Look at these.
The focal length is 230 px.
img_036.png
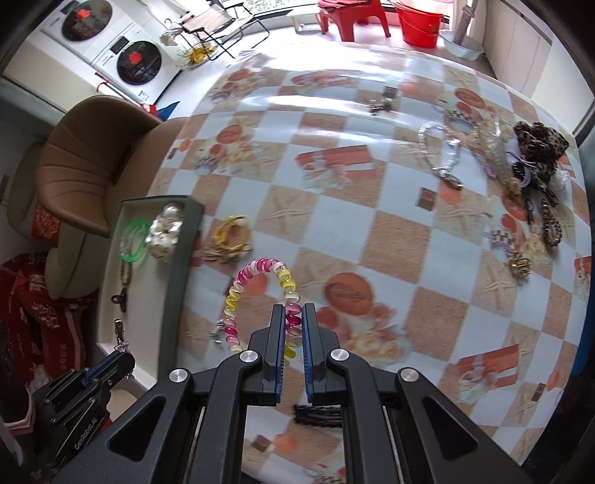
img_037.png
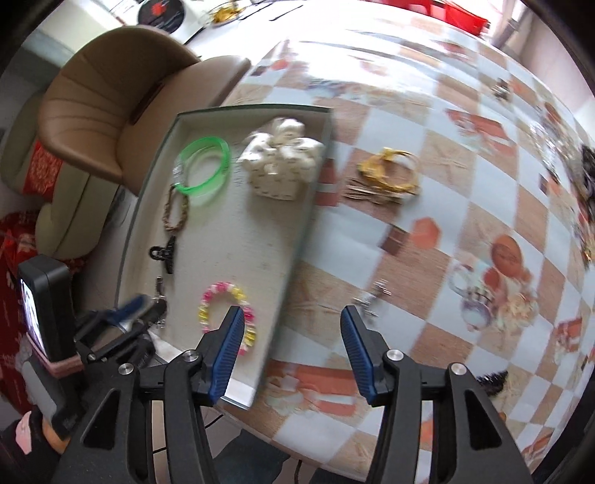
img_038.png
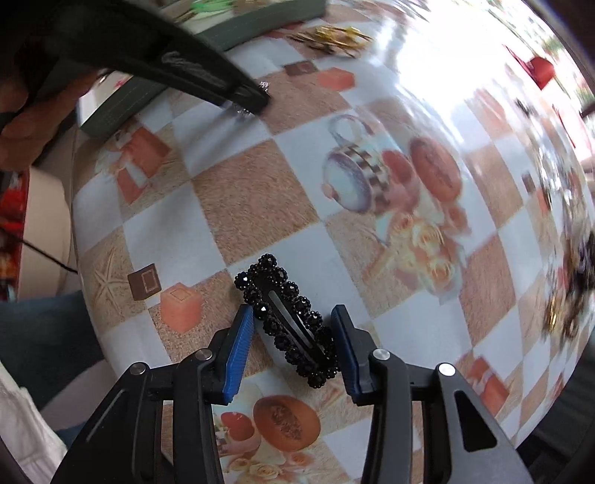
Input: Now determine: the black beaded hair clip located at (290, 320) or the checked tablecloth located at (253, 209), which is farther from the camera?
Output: checked tablecloth
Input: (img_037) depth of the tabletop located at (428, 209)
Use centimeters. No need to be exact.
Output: 19
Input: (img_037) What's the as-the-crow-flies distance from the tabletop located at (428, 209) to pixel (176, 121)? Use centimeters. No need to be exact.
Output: 32
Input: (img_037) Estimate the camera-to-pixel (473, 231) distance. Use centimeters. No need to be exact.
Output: 17
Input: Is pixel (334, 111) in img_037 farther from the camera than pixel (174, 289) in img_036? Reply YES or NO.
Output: NO
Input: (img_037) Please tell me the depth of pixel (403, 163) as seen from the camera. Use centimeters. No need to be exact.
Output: 20
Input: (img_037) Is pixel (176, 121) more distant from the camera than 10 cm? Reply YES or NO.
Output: YES
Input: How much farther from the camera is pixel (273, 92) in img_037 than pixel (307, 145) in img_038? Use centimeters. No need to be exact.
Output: 11
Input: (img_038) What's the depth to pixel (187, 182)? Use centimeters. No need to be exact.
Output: 14
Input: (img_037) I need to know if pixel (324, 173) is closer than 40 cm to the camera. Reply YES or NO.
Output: YES
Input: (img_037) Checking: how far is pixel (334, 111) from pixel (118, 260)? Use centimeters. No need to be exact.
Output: 135
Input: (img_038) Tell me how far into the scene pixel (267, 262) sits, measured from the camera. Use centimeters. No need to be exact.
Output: 12
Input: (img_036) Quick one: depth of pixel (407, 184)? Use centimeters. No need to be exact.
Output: 23
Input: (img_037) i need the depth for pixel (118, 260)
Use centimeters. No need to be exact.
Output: 105
